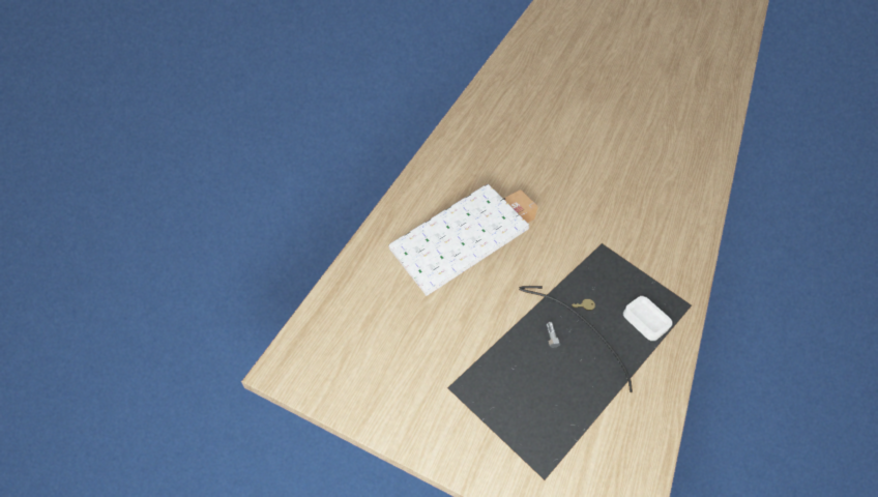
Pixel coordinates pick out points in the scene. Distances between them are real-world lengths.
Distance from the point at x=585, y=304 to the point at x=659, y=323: 14.2 cm
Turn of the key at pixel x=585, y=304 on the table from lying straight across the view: 23 degrees
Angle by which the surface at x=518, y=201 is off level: 0 degrees
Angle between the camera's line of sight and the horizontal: 52 degrees
